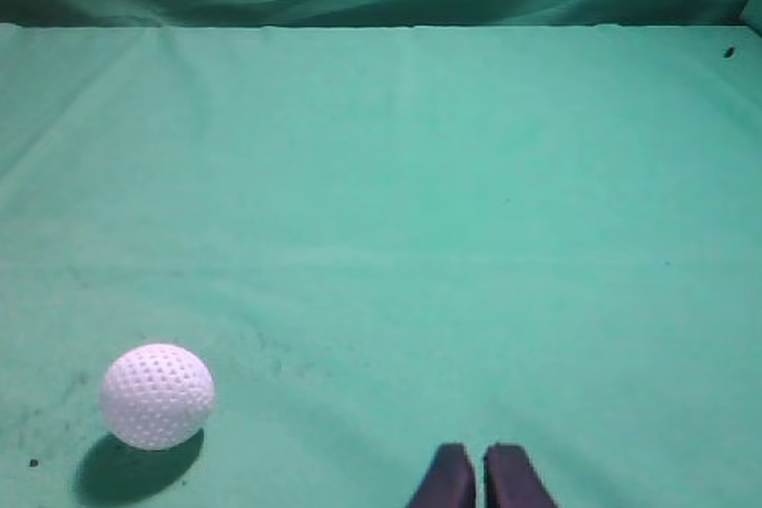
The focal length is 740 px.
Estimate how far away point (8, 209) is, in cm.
40.5
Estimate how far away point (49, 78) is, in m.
0.546
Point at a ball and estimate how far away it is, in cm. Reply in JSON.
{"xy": [157, 388], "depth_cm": 26.1}
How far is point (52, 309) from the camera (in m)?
0.343
